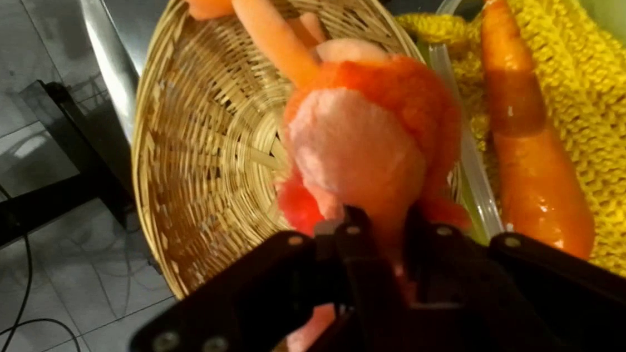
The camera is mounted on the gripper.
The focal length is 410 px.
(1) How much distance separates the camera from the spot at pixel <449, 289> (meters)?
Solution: Approximately 0.104 meters.
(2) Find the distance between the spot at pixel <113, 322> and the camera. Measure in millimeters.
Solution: Roughly 1224 millimeters from the viewpoint.
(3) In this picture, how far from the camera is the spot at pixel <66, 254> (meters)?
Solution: Depth: 1.158 meters.
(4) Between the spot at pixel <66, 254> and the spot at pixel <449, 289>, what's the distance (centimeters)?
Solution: 130.4 centimeters
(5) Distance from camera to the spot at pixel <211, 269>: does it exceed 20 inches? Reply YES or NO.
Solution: NO
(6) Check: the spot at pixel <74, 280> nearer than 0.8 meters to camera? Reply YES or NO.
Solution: NO
